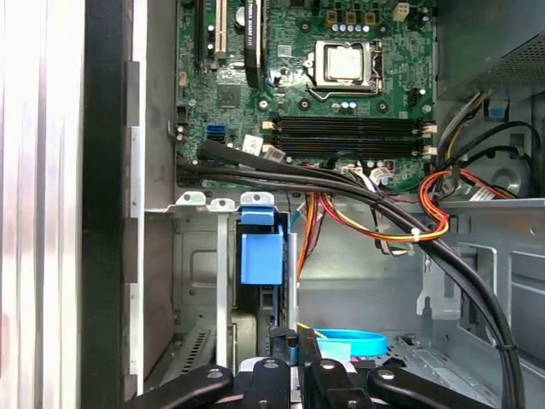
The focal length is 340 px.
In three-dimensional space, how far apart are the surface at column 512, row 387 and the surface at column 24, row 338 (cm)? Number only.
26.5
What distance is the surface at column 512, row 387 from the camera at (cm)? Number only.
19.8
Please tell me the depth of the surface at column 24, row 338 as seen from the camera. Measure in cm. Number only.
15.5
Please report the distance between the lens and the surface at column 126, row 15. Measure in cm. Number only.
16.0
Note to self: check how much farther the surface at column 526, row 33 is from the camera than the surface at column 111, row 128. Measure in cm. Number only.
6.4
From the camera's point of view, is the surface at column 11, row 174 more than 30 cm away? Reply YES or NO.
NO
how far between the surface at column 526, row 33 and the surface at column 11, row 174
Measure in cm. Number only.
31.3
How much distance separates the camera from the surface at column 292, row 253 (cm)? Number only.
18.7
